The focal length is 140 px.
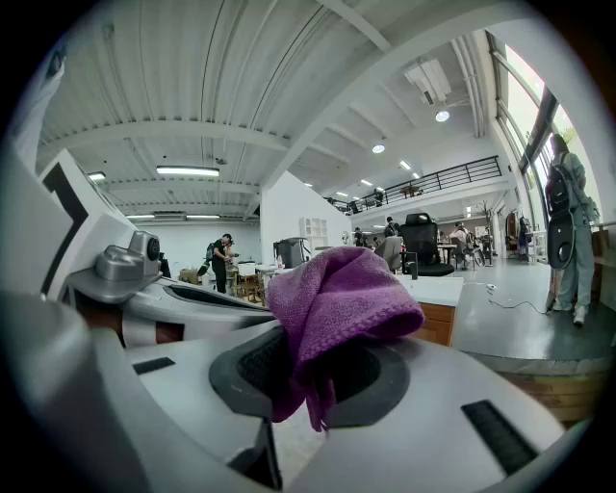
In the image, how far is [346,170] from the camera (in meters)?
5.976

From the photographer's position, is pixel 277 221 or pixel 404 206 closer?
pixel 277 221

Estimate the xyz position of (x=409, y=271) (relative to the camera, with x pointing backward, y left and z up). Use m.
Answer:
(-1.483, -1.143, -0.255)

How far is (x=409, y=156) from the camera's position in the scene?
457.9cm

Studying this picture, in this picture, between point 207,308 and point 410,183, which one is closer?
point 207,308

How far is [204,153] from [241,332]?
11.145 feet

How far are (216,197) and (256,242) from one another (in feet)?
8.061

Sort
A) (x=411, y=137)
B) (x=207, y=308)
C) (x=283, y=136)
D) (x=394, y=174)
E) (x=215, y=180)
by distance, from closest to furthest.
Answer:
(x=207, y=308) → (x=283, y=136) → (x=215, y=180) → (x=411, y=137) → (x=394, y=174)

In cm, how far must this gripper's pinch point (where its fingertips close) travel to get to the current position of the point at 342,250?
6.0

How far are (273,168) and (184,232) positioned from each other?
465.0 cm

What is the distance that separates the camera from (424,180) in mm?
4646

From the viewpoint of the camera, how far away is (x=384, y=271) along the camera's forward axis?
3.88 inches

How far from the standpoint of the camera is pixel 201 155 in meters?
2.135

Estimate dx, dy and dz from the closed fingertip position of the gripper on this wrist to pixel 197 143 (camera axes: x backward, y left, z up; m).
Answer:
(-1.731, 1.972, 1.900)

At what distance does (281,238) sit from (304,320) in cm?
396.1

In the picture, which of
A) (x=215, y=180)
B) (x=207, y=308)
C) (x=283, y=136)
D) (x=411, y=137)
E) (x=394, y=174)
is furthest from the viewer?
(x=394, y=174)

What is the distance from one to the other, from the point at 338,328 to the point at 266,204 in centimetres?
388.7

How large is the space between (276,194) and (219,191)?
1691mm

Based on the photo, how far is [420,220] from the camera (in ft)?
5.595

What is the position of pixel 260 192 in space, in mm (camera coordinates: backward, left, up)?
(-3608, 1333, 1514)

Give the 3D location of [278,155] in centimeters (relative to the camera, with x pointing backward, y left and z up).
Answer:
(-245.9, 60.7, 178.2)

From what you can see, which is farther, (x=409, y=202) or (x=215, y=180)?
(x=409, y=202)

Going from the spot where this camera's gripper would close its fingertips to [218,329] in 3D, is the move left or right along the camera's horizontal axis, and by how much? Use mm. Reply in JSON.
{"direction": "left", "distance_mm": 47}

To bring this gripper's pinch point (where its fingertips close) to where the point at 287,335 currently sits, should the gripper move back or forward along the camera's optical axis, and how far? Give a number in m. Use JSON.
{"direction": "back", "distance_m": 0.022}

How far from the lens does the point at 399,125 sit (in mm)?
4042

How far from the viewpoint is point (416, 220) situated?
1735mm

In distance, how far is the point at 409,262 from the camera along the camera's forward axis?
82.5cm
